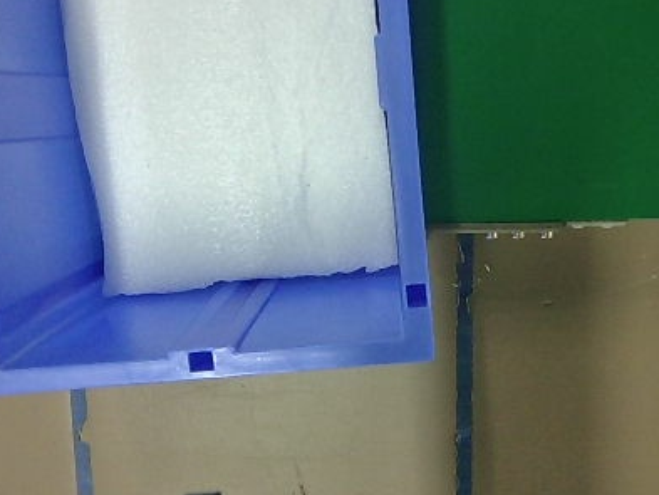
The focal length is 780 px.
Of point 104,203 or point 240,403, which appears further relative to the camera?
point 240,403

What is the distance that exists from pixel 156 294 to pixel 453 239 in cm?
17.3

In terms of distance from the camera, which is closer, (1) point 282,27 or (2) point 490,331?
(1) point 282,27

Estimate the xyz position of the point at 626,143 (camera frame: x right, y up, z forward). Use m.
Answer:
(0.146, 0.051, 0.372)

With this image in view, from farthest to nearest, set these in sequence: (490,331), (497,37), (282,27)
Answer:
(490,331)
(282,27)
(497,37)

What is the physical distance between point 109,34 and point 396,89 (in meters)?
0.18

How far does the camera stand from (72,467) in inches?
19.86

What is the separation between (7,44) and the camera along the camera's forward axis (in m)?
0.37

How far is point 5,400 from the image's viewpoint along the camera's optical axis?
50.0 centimetres

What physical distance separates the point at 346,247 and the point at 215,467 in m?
0.17

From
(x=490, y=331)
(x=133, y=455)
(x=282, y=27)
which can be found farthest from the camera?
(x=133, y=455)

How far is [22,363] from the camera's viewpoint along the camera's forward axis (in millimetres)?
350

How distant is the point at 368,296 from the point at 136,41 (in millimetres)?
182

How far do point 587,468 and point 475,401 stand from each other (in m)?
0.08

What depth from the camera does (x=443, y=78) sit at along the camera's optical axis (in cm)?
37.3

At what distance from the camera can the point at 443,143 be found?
37.9 cm

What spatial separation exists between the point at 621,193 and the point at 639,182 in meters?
0.01

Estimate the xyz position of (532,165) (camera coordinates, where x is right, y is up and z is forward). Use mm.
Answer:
(100, 41, 377)

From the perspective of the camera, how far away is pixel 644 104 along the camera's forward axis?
1.210ft

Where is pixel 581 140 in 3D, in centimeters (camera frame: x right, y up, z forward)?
(12.4, 5.3, 37.4)

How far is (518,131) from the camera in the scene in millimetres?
375

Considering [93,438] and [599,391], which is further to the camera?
[93,438]

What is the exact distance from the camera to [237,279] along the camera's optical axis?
17.22 inches
